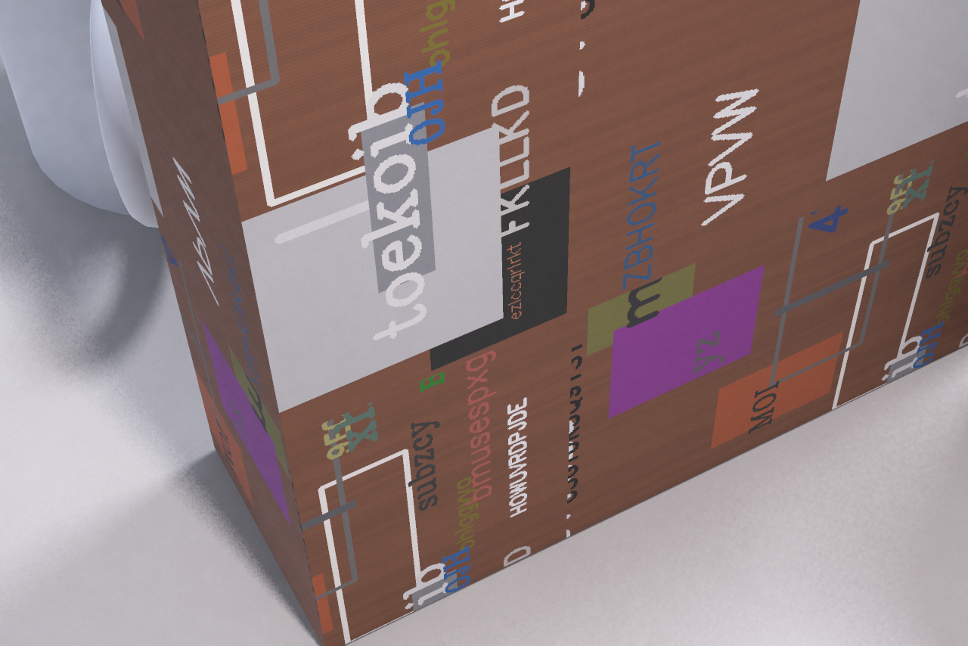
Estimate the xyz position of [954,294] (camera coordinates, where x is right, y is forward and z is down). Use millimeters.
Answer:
(94, 304, -6)

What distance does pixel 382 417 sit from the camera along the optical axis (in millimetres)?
237

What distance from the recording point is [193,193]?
8.60 inches

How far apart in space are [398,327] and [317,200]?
0.03 metres

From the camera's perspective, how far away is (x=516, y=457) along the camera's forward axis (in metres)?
0.26

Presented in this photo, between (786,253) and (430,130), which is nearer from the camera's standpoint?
(430,130)

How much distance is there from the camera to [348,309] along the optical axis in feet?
0.71

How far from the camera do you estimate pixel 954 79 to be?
254 millimetres

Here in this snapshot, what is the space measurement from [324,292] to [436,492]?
0.06 metres

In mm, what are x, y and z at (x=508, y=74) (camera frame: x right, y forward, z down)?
(3, 202, -33)

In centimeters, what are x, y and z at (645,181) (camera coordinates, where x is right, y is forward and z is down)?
(2.5, 23.1, -2.1)

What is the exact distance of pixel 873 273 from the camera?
0.28 m

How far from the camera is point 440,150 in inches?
8.06

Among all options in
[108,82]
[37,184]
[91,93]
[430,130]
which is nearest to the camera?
[430,130]

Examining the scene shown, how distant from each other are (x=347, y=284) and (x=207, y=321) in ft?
0.16

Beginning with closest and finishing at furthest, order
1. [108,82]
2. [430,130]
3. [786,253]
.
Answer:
[430,130] → [786,253] → [108,82]

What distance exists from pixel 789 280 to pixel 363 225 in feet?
0.31

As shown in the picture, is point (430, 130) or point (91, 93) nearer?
point (430, 130)

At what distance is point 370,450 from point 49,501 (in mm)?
91

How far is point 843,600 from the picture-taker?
28.1 cm

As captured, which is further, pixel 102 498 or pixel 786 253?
pixel 102 498

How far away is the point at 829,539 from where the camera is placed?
29.0cm

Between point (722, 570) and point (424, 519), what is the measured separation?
0.06 metres
